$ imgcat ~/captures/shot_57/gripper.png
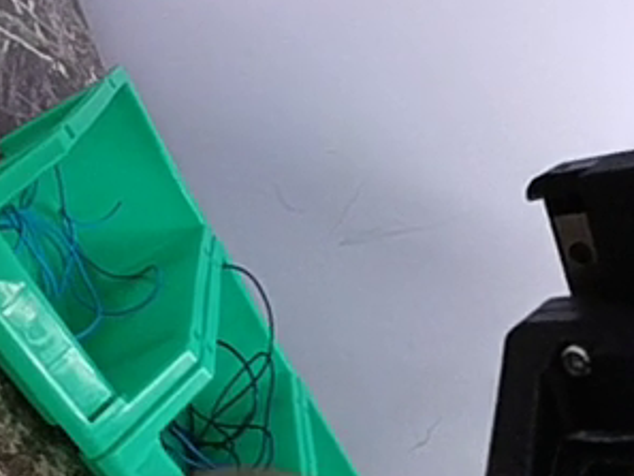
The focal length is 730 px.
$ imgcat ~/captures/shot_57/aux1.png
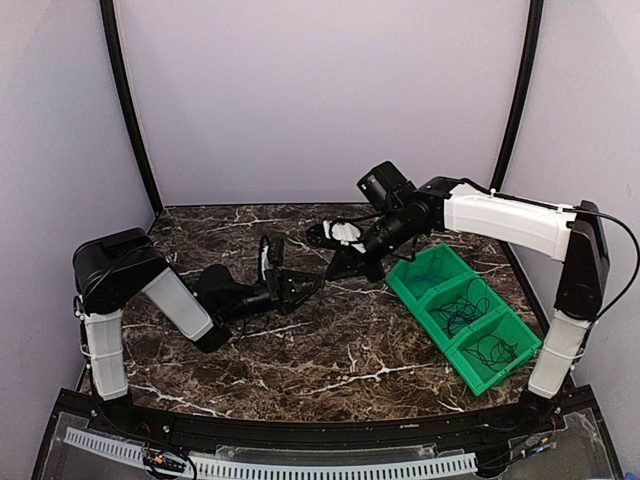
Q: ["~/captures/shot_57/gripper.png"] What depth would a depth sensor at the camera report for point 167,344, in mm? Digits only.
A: 335
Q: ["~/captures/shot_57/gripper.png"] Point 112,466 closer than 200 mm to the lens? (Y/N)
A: N
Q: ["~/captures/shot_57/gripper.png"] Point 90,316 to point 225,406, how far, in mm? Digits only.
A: 119
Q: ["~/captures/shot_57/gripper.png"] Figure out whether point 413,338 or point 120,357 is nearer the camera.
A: point 120,357
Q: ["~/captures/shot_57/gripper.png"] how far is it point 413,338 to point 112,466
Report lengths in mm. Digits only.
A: 442
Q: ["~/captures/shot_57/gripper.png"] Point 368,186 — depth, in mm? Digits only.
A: 702
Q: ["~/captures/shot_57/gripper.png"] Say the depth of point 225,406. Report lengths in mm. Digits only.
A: 468
